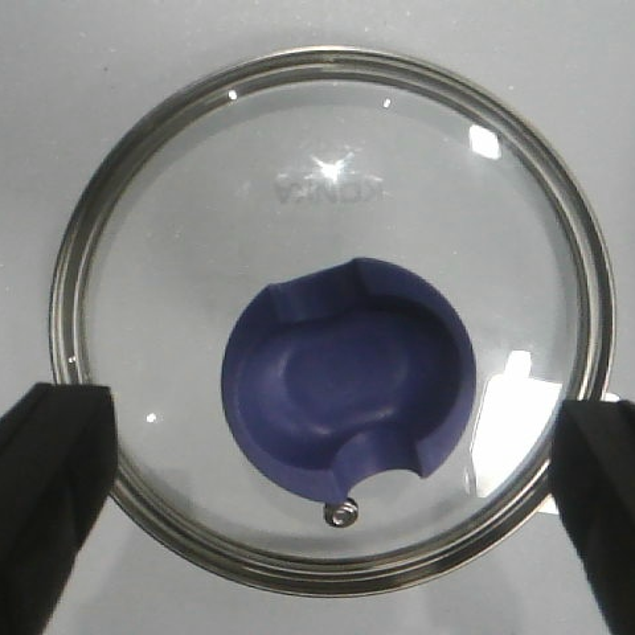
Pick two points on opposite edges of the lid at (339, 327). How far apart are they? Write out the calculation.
Actual span: about 17.4 cm
Endpoints: (215, 76), (456, 565)
Span in the image = sqrt((456 - 215)^2 + (565 - 76)^2) = 545 px
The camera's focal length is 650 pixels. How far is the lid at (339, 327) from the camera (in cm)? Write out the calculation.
Distance from the camera = focal length * actual span / span in the image = 650 * 17.4 / 545 = 20.8 cm
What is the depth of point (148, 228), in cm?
20.6
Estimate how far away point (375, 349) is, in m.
0.163
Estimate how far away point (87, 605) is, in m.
0.223
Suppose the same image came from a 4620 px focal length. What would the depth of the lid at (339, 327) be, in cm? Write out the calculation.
Distance from the camera = focal length * actual span / span in the image = 4620 * 17.4 / 545 = 147.5 cm
